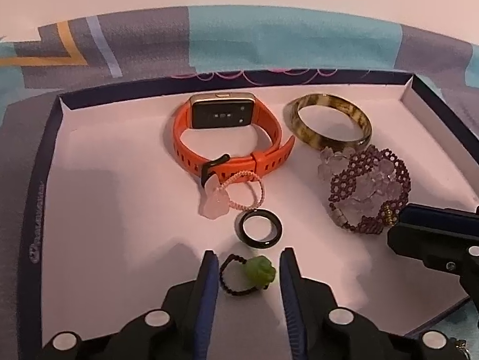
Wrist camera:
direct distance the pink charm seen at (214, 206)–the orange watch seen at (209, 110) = 68 millimeters
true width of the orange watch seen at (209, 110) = 66 millimeters
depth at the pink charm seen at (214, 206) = 158 millimeters
